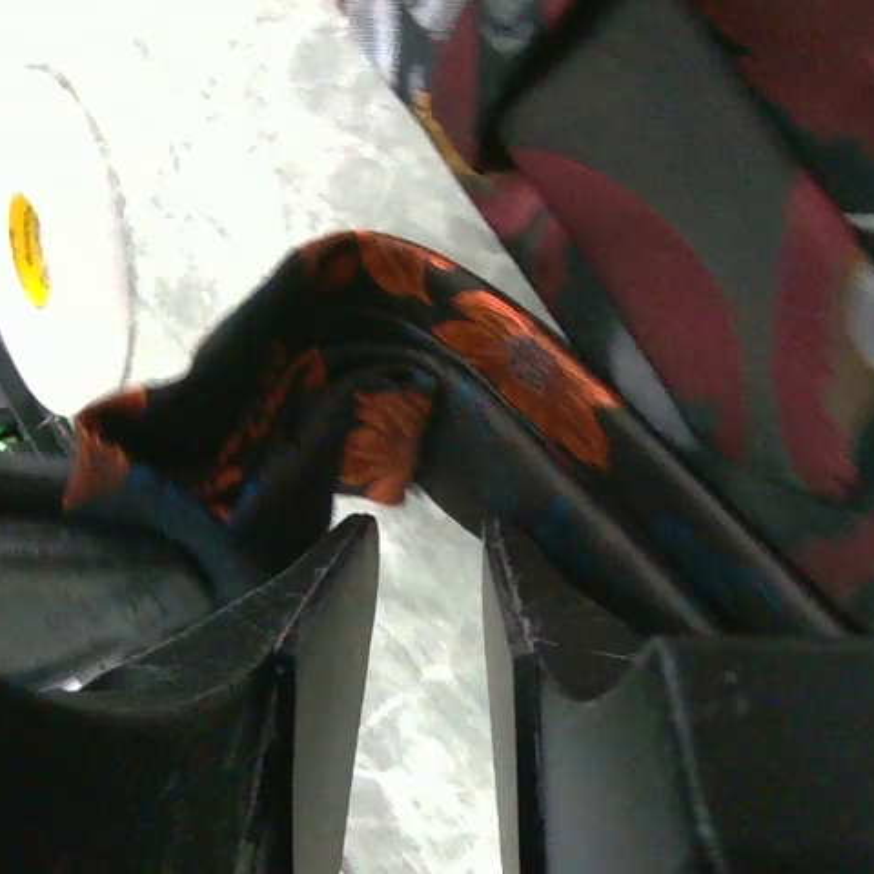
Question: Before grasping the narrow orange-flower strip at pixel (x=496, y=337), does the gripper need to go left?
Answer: no

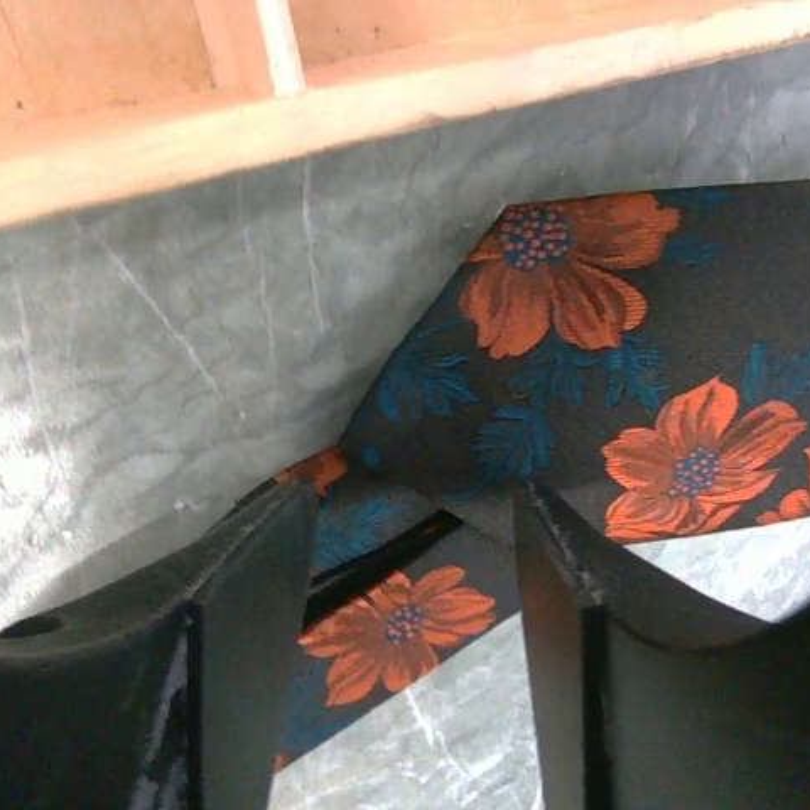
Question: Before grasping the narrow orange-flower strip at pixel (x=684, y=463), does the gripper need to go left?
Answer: no

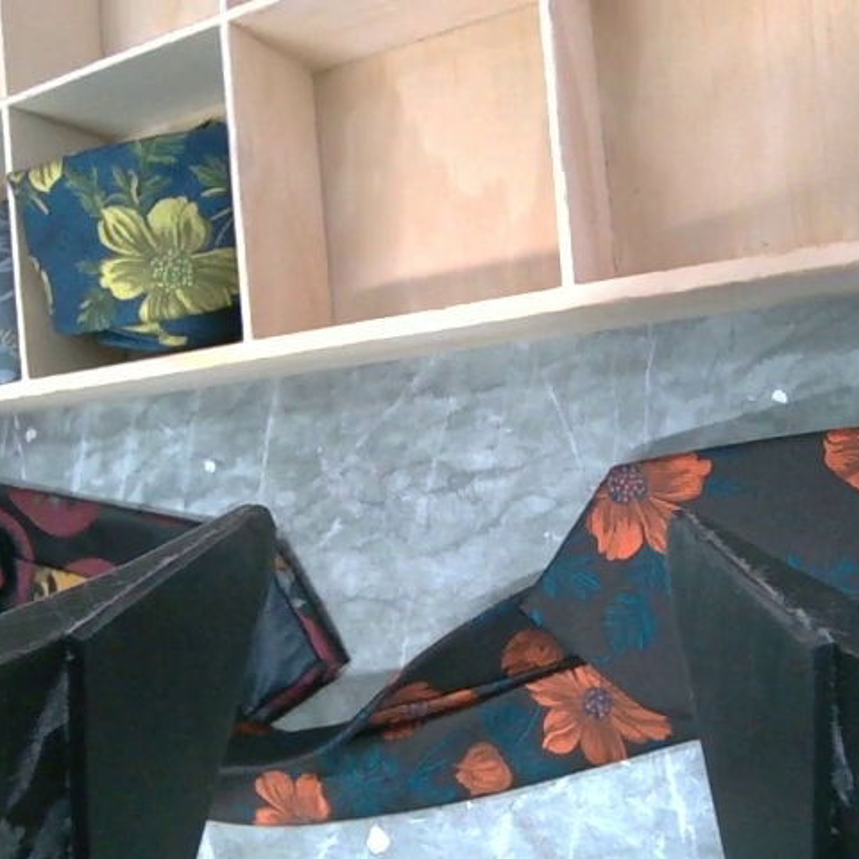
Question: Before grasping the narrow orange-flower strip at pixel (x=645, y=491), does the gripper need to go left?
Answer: no

